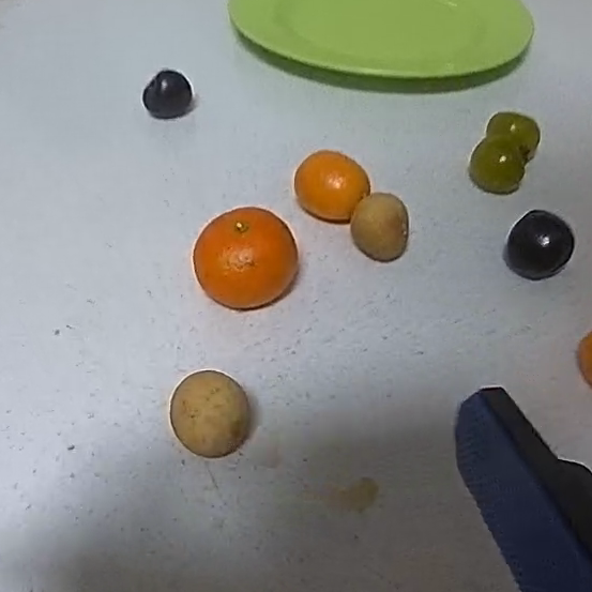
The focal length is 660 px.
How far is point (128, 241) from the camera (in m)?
0.304
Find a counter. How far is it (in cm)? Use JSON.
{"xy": [109, 557], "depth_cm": 18.8}
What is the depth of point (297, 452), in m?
0.214
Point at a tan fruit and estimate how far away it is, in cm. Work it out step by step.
Location: (211, 414)
Endpoints: (176, 388), (245, 440)
Size in the image = √((245 − 176)² + (440 − 388)²) = 86 px
Real size ≈ 2.9 cm
Distance from the camera = focal length × real size ÷ size in the image = 660 × 2.9 ÷ 86 = 22.3 cm
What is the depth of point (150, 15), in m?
0.504
